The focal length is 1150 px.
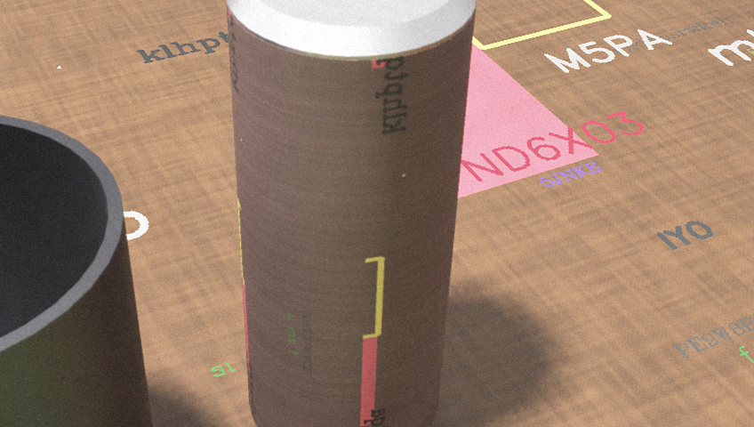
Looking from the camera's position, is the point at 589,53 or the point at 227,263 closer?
the point at 227,263

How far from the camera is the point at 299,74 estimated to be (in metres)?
0.23

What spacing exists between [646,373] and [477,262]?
0.07m

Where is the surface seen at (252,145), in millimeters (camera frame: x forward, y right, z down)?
(250, -27, -15)

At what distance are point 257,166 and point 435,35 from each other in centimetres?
5.1

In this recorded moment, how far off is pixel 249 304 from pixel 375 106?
0.08 m

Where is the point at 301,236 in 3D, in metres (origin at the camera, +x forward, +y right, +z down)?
(0.255, -0.017, 0.005)

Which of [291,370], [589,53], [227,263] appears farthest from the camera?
[589,53]

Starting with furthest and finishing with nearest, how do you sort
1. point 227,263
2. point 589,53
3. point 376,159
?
point 589,53
point 227,263
point 376,159

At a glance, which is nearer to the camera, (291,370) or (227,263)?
(291,370)

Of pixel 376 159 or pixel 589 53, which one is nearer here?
pixel 376 159

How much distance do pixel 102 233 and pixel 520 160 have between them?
0.20 meters

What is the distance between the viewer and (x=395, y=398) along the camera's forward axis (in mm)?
290

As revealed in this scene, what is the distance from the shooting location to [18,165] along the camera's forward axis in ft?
0.87

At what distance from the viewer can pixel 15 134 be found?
10.18 inches

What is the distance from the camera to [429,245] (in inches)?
10.44

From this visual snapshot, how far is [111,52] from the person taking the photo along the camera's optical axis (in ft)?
1.55

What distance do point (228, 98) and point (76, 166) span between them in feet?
0.65

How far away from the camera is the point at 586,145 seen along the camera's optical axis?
0.43m

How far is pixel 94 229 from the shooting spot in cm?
26.0

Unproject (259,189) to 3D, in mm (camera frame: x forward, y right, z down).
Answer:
(256, -26, -5)

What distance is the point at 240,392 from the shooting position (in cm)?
32.9

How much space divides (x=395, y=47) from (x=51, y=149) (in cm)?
8.4
